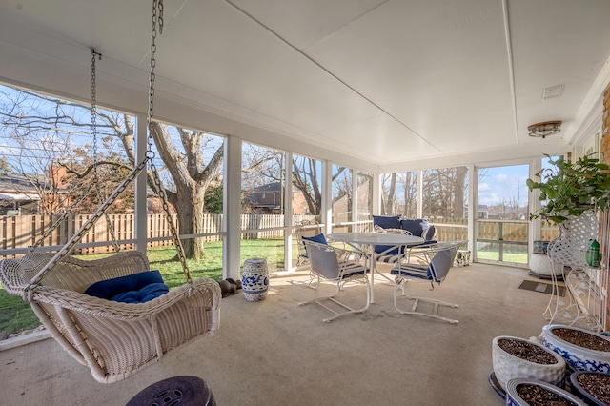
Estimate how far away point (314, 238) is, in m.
3.615
